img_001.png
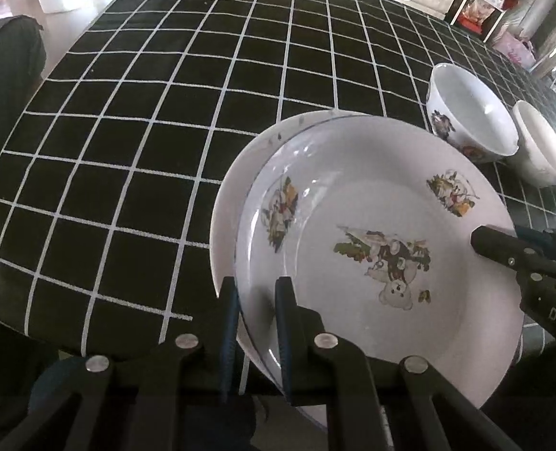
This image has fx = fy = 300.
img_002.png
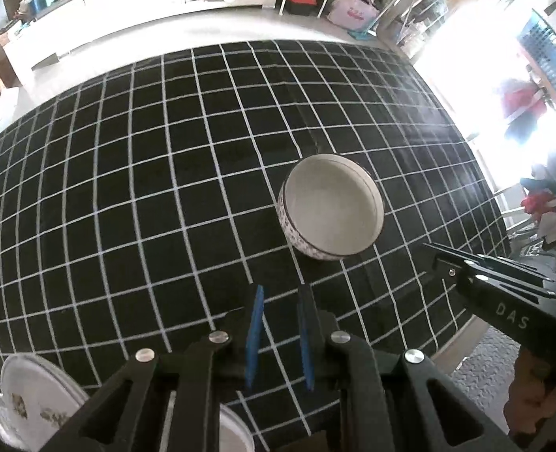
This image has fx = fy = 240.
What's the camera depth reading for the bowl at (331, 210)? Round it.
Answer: The estimated depth of the bowl at (331, 210) from the camera is 21 centimetres.
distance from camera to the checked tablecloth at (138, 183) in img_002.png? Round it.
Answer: The camera is separated from the checked tablecloth at (138, 183) in img_002.png by 23 centimetres.
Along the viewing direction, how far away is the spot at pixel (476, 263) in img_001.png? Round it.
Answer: Measured from the camera, the spot at pixel (476, 263) in img_001.png is 16 centimetres away.
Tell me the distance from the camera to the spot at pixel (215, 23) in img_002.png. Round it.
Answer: From where the picture was taken, the spot at pixel (215, 23) in img_002.png is about 97 centimetres away.
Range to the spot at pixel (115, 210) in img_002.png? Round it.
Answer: The distance from the camera to the spot at pixel (115, 210) in img_002.png is 22 centimetres.
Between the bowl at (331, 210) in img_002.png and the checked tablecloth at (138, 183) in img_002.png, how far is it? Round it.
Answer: Straight-line distance, the checked tablecloth at (138, 183) in img_002.png to the bowl at (331, 210) in img_002.png: 21 centimetres.
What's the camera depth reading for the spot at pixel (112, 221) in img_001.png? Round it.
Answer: In camera coordinates, the spot at pixel (112, 221) in img_001.png has a depth of 18 centimetres.
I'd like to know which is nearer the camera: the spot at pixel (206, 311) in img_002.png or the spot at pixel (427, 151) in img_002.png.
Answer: For the spot at pixel (206, 311) in img_002.png versus the spot at pixel (427, 151) in img_002.png, closer to the camera is the spot at pixel (206, 311) in img_002.png.
